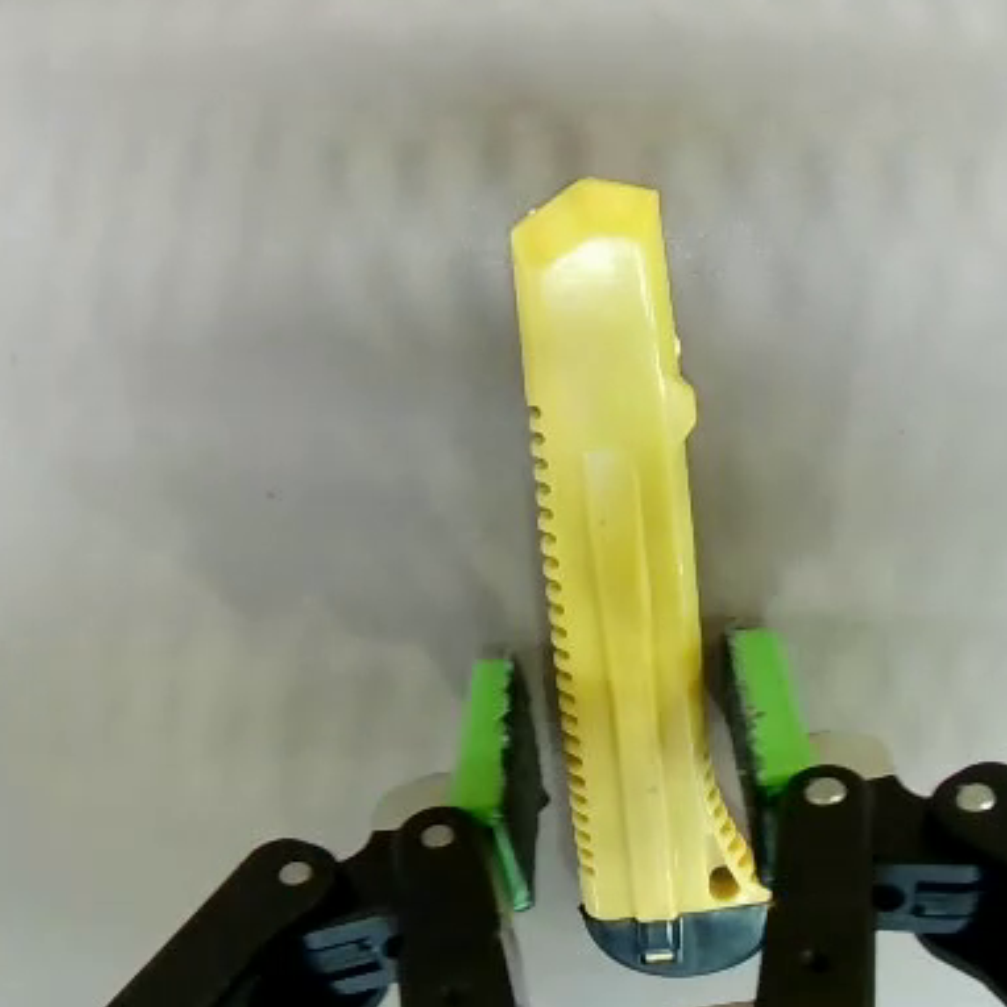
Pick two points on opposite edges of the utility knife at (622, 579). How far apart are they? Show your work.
Physical span ≈ 2.2 cm
Opposite edges: (548, 591), (696, 569)
Span in the image = √((696 − 548)² + (591 − 569)²) = 150 px
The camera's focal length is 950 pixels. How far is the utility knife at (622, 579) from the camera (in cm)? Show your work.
Distance from the camera = focal length × physical span / span in the image = 950 × 2.2 / 150 = 13.9 cm
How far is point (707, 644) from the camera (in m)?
0.15
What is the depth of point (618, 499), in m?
0.13
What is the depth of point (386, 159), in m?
0.14
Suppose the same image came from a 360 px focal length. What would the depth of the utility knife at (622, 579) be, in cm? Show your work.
Distance from the camera = focal length × physical span / span in the image = 360 × 2.2 / 150 = 5.3 cm
